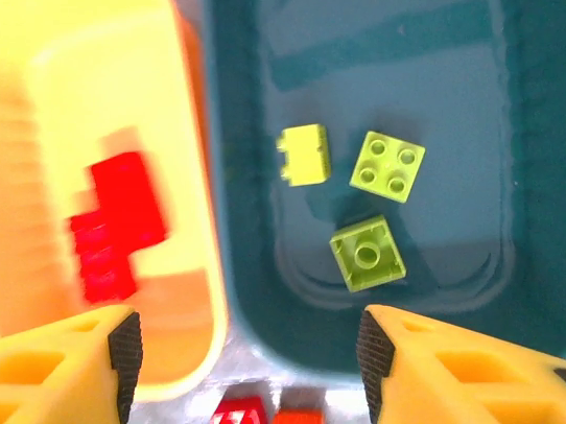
Prompt: Do you disagree or agree: the gripper isn't to the right of the lime square lego at (387, 162) in the wrist camera image.
Response: Agree.

Prompt: If pixel rows were numbered from the bottom of the photo upward, which of the square green brick at (364, 249) or the lime square lego at (387, 162) would sit on a higher-numbered row?
Response: The lime square lego.

